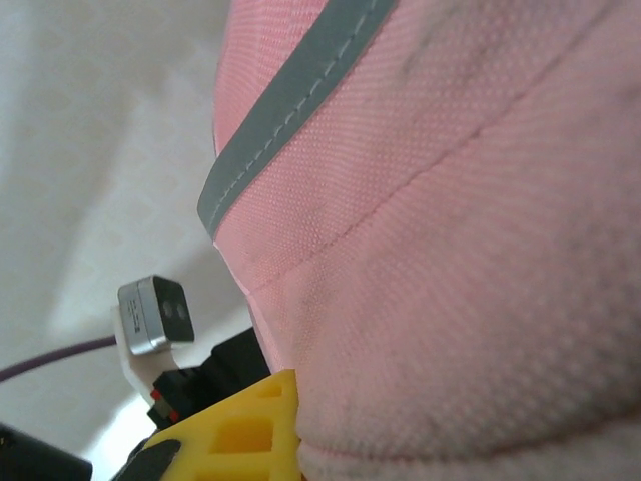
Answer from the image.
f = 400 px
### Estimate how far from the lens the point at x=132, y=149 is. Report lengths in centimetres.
Somewhere near 48.5 centimetres.

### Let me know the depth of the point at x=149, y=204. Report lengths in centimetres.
The camera is 50.1 centimetres from the point at x=149, y=204.

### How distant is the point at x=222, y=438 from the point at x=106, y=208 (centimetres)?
It comes to 49.0 centimetres.

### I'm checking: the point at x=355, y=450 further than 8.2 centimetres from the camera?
No

